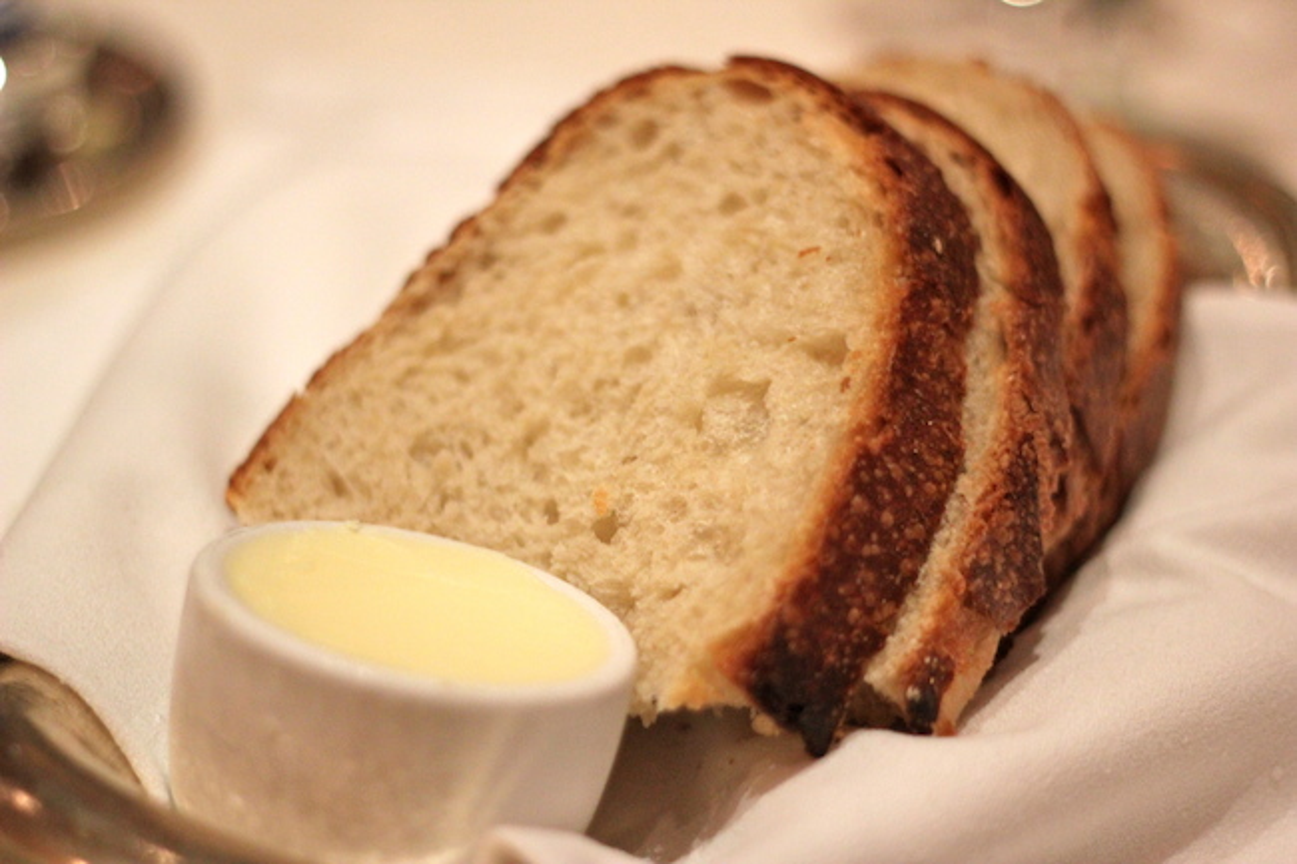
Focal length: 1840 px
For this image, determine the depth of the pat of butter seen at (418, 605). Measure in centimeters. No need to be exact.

About 24 cm

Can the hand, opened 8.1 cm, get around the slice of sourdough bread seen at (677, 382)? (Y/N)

N

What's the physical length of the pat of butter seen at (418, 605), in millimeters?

About 52 mm

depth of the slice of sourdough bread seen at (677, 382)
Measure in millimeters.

About 277 mm

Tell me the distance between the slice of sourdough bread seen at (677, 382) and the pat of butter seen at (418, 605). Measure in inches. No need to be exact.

About 2 in

